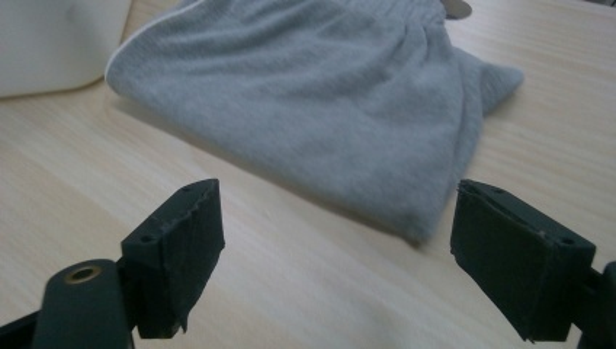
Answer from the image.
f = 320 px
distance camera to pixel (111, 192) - 18.3 centimetres
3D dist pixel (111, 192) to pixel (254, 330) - 11.7 centimetres
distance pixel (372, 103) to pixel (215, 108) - 10.3 centimetres
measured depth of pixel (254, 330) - 14.0 centimetres
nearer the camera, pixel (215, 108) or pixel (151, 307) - pixel (151, 307)
